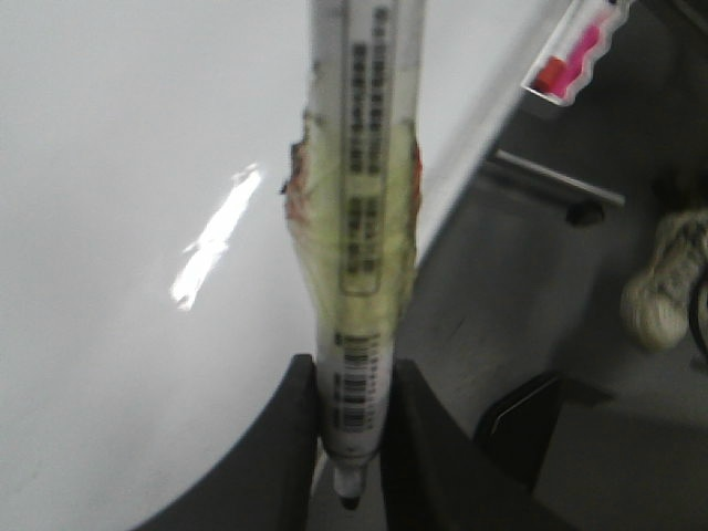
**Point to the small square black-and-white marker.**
Not in the image.

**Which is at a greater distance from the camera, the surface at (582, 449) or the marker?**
surface at (582, 449)

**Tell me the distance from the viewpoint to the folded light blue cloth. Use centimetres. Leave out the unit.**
Not in frame.

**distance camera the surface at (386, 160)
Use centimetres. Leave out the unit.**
7

